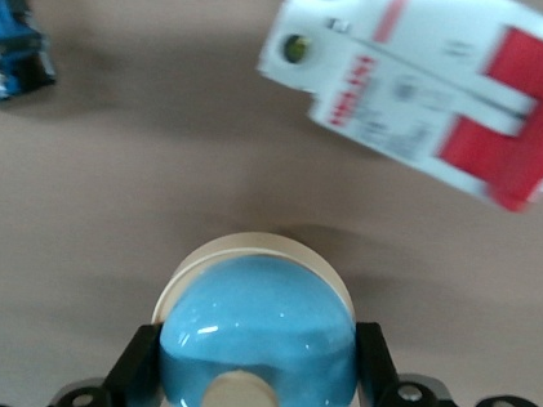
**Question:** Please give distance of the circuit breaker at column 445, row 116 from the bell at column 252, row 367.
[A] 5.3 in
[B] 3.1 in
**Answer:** [B] 3.1 in

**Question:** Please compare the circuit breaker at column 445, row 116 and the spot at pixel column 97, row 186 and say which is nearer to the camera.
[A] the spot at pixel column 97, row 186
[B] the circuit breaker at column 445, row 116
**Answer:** [B] the circuit breaker at column 445, row 116

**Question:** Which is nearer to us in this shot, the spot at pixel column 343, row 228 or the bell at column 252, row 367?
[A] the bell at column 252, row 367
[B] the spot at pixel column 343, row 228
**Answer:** [A] the bell at column 252, row 367

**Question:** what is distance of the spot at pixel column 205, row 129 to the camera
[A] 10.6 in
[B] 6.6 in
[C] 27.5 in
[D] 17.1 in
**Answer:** [B] 6.6 in

